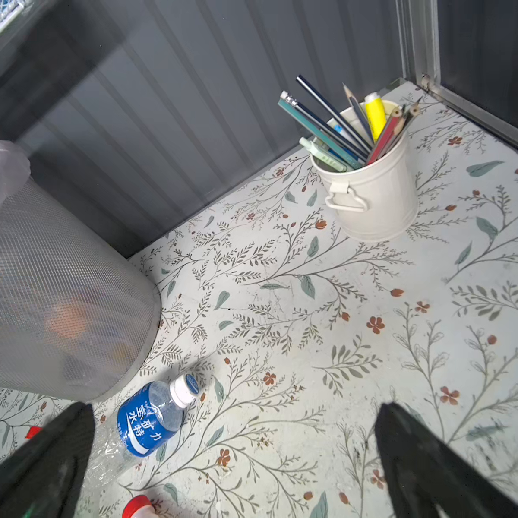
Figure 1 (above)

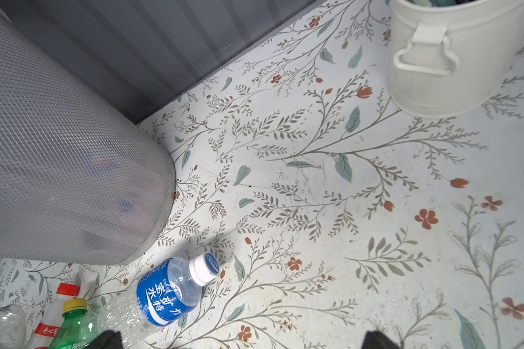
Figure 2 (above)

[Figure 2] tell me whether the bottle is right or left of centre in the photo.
Left.
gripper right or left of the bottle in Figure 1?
Right.
